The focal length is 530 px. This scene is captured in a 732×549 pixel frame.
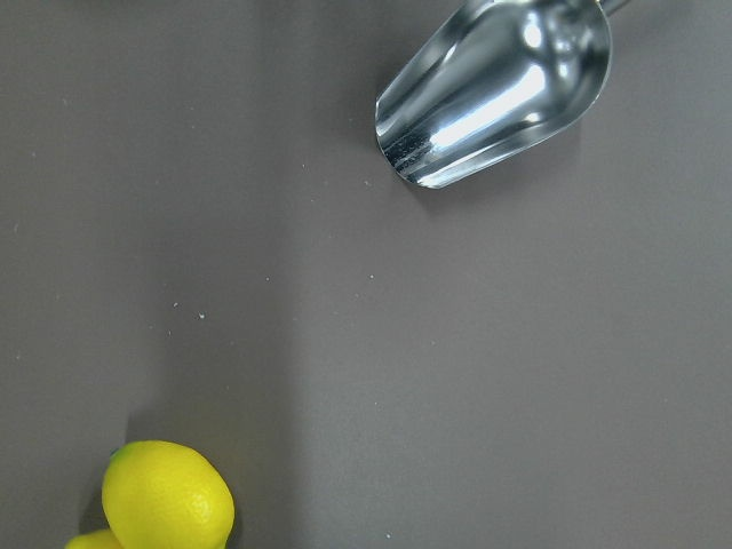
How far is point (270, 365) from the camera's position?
1.182 feet

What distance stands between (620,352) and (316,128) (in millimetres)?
254

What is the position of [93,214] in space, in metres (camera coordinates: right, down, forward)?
(-0.185, -0.039, 0.356)

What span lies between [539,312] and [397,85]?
0.18 meters

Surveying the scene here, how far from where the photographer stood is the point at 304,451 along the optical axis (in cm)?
36.3

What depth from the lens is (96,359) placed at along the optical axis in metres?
0.36

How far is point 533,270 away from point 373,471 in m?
0.17

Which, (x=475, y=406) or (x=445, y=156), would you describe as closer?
(x=445, y=156)

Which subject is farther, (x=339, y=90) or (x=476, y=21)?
(x=339, y=90)

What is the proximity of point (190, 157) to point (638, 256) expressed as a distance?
307mm

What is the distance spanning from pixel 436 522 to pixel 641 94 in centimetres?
31.9

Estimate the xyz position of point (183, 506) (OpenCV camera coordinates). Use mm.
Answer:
(-109, 139, 314)

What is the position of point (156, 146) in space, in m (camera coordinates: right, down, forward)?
(-0.141, -0.084, 0.353)

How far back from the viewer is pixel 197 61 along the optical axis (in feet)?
1.15

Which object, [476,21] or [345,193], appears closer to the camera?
[476,21]

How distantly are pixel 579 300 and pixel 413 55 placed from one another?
19.7 centimetres

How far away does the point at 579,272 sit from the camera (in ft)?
1.16

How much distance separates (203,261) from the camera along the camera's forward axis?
0.36m

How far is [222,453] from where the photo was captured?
1.194ft

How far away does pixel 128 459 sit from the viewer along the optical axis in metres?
0.33

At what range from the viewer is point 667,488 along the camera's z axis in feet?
1.19
